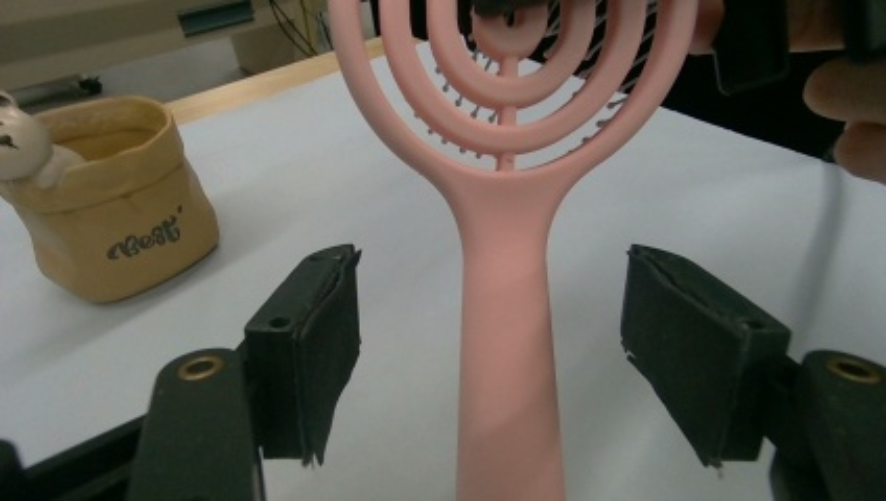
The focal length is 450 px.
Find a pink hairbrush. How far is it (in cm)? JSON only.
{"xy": [502, 199], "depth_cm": 8.6}
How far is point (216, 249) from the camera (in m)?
0.265
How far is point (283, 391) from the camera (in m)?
0.071
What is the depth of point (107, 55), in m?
1.170
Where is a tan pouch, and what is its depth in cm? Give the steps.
Location: (122, 224)
Edge pixels: (65, 108), (146, 289)
Size in the image = √((146 - 65)² + (289 - 108)²) = 198 px
Physical size ≈ 9.9 cm
Distance = focal length · physical size / size in the image = 450 · 9.9 / 198 = 22.5 cm
